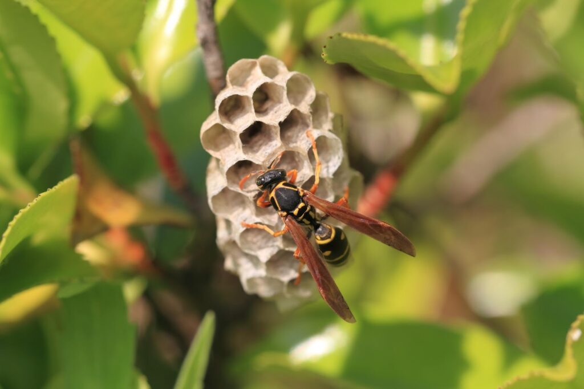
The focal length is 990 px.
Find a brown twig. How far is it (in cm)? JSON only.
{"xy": [163, 149], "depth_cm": 14.8}
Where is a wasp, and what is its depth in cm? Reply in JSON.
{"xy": [315, 224], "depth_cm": 15.2}
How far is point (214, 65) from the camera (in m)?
0.136
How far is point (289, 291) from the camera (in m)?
0.146
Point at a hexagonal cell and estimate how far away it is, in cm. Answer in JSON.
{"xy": [327, 153], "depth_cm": 13.8}
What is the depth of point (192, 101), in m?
0.176
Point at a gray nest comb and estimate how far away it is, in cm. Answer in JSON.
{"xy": [251, 146], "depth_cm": 14.1}
